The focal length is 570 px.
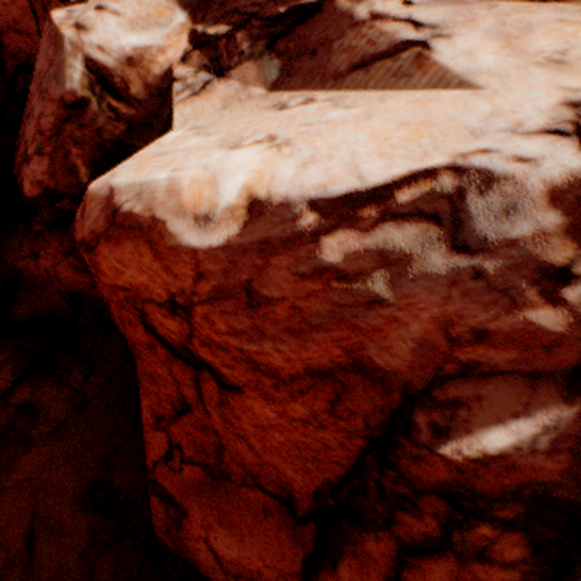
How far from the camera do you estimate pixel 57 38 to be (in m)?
10.8

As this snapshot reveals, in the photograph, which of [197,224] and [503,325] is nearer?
[503,325]

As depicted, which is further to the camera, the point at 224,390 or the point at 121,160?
the point at 121,160

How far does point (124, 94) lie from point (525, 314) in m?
8.24

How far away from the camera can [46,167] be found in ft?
34.8

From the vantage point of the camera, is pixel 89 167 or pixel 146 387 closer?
pixel 146 387

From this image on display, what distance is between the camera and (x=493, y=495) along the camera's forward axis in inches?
225

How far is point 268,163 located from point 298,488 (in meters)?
4.23

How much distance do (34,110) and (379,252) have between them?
871 cm

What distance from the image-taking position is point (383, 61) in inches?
365

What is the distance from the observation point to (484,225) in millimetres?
6122

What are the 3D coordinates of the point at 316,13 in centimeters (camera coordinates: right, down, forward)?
(42, -514, 1065)

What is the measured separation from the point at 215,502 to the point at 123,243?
4.16 metres

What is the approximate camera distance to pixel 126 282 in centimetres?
723

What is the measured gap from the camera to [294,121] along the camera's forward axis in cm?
848

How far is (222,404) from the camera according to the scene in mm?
7823

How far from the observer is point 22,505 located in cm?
919

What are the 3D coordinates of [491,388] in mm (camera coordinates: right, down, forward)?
(2052, 1024, 6088)

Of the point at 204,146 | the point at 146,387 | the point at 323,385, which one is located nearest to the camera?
the point at 323,385

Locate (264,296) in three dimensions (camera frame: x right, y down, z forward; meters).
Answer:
(-0.32, 0.07, 6.36)

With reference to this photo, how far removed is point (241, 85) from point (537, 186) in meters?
6.21

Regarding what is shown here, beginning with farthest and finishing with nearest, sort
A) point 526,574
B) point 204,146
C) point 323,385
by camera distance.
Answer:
point 204,146 → point 323,385 → point 526,574

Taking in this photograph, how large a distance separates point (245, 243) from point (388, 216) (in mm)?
1564
